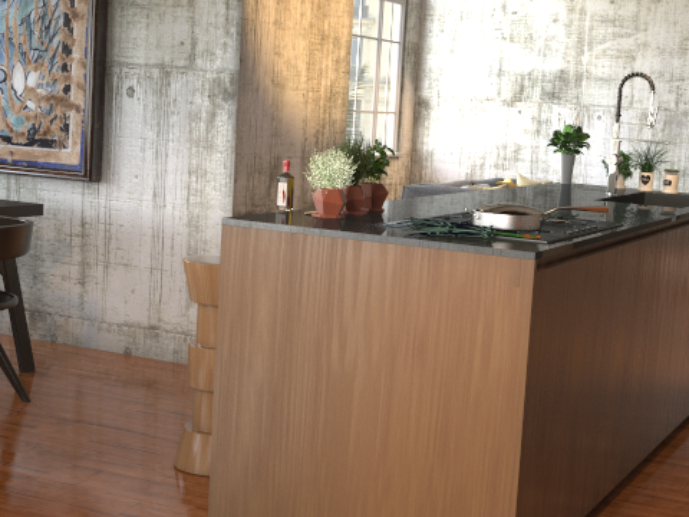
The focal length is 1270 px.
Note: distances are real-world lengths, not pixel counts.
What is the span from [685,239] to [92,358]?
3.81 metres

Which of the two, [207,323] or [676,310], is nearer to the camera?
[207,323]

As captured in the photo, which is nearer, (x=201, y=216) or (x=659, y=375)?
(x=659, y=375)

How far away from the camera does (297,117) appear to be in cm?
851

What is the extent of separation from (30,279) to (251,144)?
1.86 m

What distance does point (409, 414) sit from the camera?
4.56m

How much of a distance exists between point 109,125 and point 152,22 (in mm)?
732

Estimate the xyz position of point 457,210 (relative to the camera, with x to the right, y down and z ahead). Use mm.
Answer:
(519, -221, 5828)

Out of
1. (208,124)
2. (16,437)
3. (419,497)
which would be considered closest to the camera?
(419,497)

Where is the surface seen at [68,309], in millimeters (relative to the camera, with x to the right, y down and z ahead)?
(-1828, 337, 8534)

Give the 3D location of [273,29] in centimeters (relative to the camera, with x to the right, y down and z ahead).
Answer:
(-45, -146, 810)

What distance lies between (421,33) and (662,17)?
3.67 m

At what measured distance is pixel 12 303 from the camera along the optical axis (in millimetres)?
6768

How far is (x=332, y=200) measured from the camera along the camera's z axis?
508 centimetres

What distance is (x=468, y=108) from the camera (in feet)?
62.3

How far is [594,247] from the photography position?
5.17 meters

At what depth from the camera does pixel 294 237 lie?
471cm

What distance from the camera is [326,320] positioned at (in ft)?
15.3

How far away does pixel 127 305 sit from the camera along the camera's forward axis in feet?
27.3

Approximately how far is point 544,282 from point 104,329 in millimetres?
4605

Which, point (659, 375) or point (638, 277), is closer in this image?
point (638, 277)

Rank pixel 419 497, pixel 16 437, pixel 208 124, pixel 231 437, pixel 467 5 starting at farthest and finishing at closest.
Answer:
pixel 467 5 → pixel 208 124 → pixel 16 437 → pixel 231 437 → pixel 419 497

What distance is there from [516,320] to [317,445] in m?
0.92
